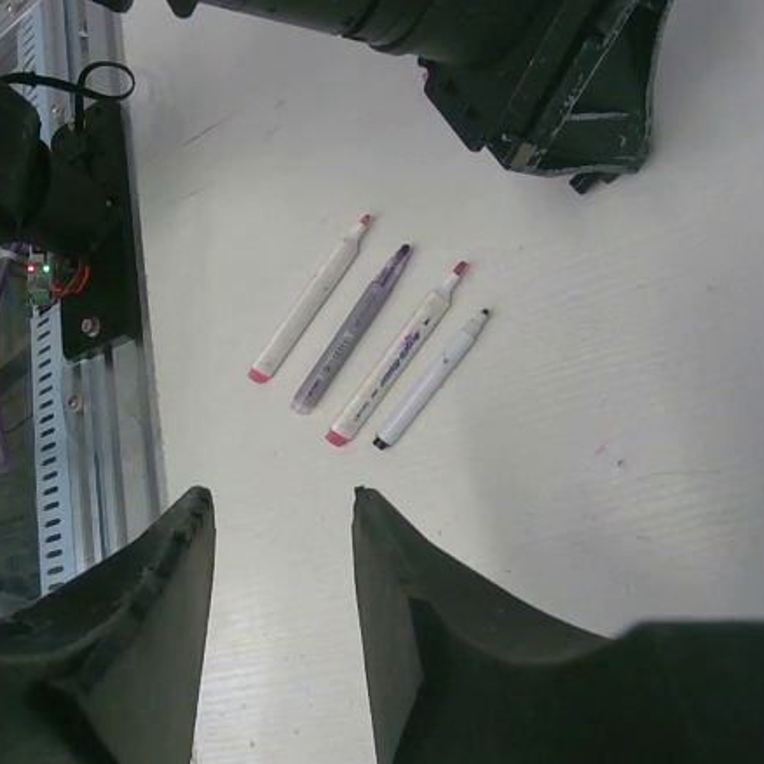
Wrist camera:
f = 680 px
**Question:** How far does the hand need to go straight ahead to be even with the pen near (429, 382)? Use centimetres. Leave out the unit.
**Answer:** 14.5

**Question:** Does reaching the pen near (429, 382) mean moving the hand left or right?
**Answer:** right

